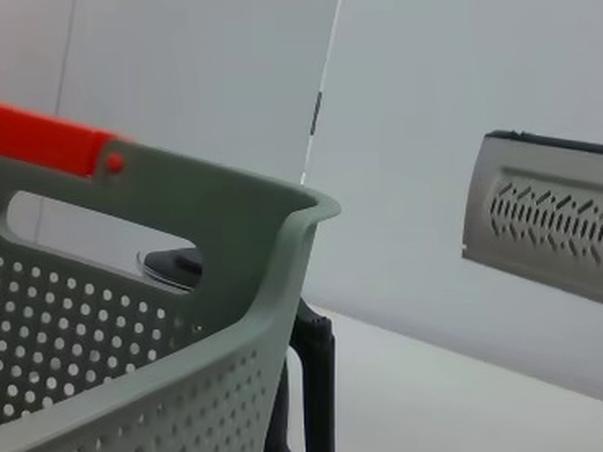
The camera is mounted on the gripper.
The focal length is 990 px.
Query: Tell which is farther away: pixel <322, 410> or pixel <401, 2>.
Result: pixel <401, 2>
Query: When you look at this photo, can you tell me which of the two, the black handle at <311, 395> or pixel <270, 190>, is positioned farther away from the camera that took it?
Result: the black handle at <311, 395>
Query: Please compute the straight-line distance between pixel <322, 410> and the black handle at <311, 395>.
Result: approximately 0.010 m
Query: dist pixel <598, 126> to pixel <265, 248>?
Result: approximately 0.543 m
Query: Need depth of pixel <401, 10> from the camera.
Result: approximately 0.948 m
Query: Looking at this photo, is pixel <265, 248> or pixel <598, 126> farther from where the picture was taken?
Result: pixel <598, 126>
